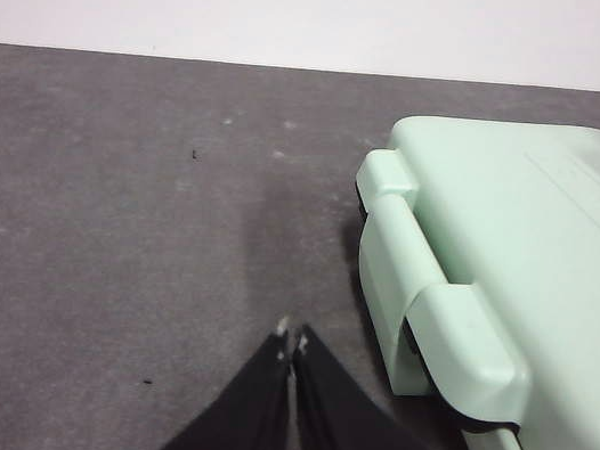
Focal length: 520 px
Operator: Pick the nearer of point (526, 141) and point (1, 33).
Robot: Point (526, 141).
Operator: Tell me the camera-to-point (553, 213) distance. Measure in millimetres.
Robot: 249 mm.
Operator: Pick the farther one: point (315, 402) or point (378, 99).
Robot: Point (378, 99).
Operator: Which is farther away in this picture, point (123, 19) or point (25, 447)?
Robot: Point (123, 19).
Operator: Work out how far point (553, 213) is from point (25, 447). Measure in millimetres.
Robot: 254 mm.
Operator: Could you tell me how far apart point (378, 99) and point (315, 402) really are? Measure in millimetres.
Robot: 566 mm.
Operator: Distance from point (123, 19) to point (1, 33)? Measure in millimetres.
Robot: 149 mm.
